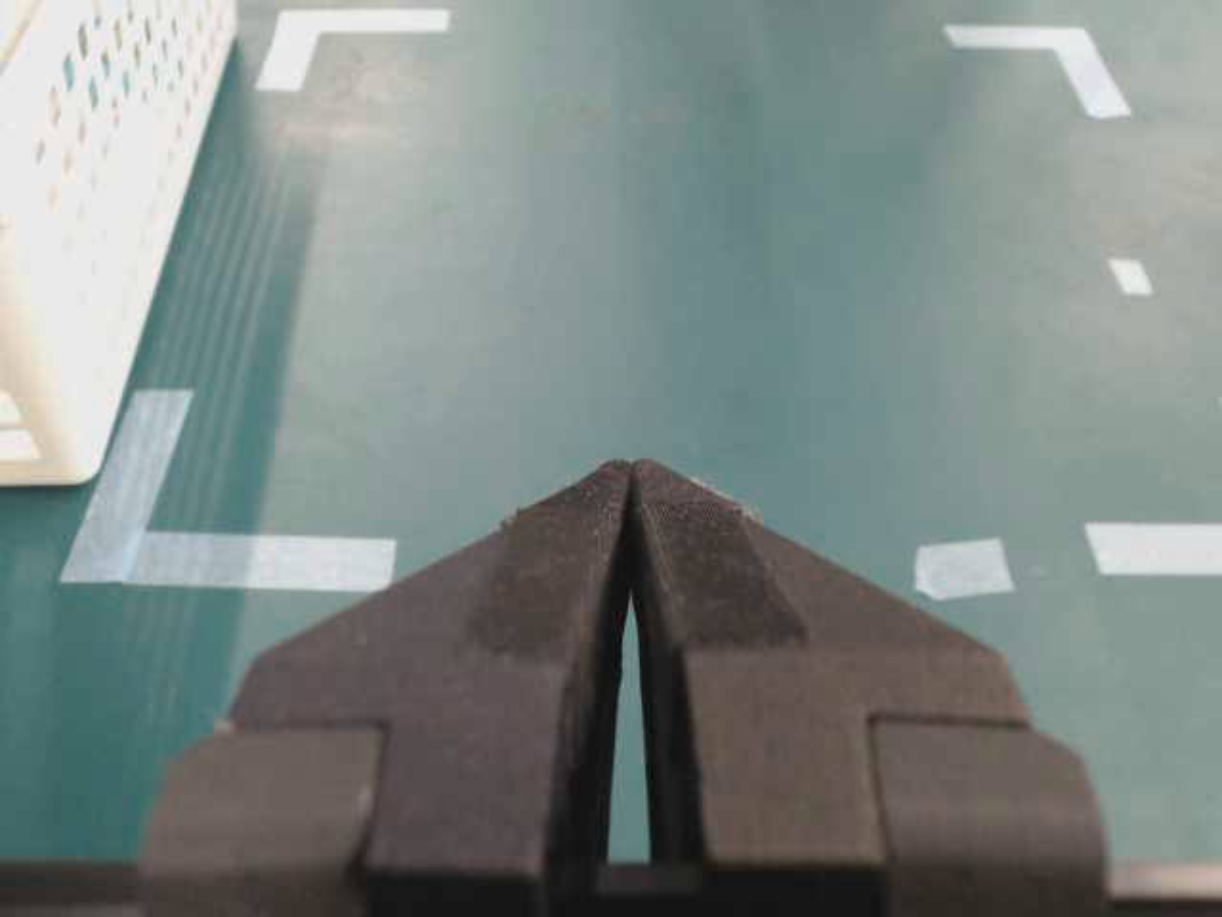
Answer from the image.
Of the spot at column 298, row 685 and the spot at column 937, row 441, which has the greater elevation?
spot at column 298, row 685
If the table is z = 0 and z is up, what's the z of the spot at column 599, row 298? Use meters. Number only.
0.000
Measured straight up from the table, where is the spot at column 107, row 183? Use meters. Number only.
0.055
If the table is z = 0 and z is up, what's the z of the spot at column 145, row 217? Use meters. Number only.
0.025
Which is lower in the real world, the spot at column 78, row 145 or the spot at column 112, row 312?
spot at column 112, row 312
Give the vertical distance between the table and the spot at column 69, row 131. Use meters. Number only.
0.083
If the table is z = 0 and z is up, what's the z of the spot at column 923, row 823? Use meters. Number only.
0.206
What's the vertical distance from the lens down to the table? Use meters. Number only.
0.262
